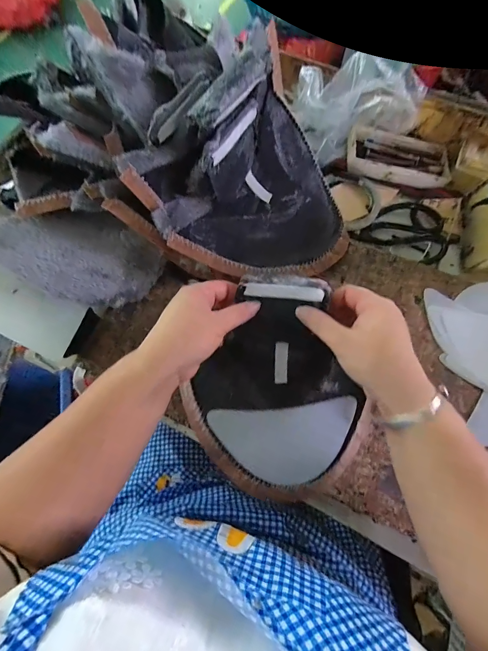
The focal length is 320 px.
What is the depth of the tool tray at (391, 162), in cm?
47.1
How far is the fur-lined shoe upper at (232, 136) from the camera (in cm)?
36.3
